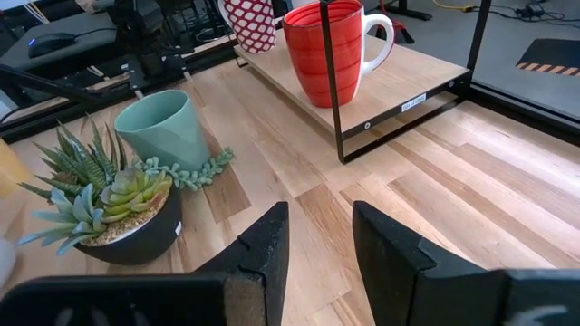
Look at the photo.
How far does the camera sit from the surface at (280, 256)? [inches] No need to be exact. Spell it out.
three inches

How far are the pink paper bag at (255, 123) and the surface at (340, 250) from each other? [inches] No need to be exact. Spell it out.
not found

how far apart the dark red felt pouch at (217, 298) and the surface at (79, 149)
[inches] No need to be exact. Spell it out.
not visible

Point to a shelf.
(399, 80)

